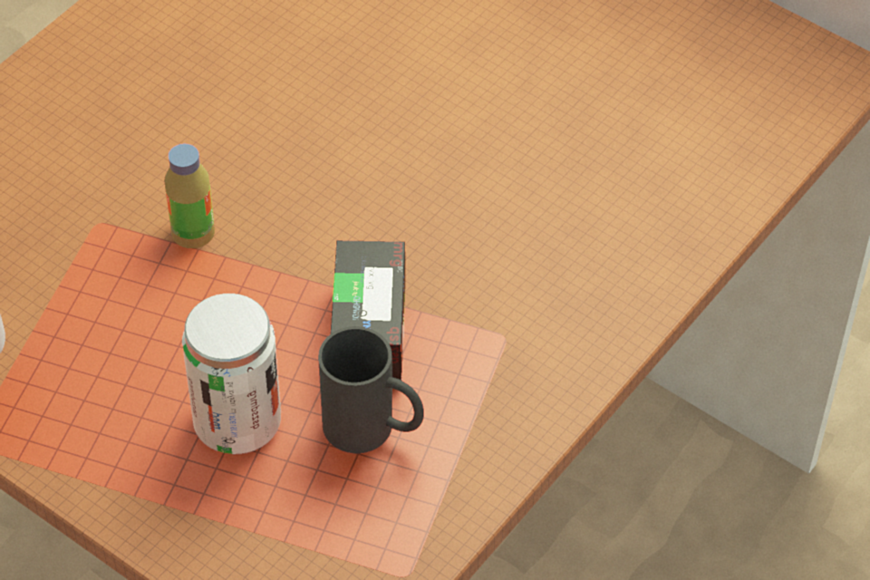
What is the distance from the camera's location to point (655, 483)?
9.839 feet

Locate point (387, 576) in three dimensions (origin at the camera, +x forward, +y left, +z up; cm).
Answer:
(198.9, 4.3, -26.1)

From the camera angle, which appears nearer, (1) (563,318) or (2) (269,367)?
(2) (269,367)

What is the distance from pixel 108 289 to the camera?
7.192ft

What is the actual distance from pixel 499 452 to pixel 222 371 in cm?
28.7

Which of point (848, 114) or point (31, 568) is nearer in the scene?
point (848, 114)

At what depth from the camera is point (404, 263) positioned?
7.004 feet

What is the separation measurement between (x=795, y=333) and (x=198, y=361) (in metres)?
1.091

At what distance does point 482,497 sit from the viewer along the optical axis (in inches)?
80.42

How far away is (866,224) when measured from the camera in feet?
8.520

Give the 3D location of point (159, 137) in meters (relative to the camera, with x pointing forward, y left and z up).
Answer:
(2.320, 0.292, 0.162)

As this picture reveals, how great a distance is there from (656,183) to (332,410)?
471mm

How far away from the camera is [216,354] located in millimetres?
1956

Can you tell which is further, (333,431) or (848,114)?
(848,114)

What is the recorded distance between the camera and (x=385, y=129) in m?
2.330

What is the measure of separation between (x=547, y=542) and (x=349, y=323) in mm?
944

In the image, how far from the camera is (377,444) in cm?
207.1

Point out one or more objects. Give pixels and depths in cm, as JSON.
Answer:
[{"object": "mug", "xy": [363, 403], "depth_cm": 200.9}, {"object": "jar", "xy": [232, 373], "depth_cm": 196.6}]
